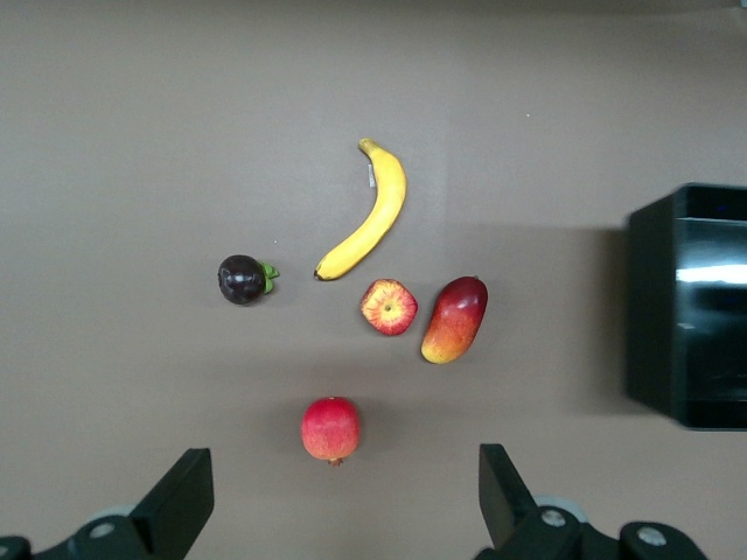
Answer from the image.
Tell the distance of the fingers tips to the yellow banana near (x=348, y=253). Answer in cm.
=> roughly 42.1 centimeters
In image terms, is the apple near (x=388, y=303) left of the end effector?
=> No.
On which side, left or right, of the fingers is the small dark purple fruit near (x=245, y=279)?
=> From what I can see, left.
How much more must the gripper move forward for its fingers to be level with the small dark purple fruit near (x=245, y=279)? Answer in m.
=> Estimated 0.397 meters.
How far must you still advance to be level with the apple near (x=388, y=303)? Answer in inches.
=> Roughly 15.3 inches ahead of the tips.
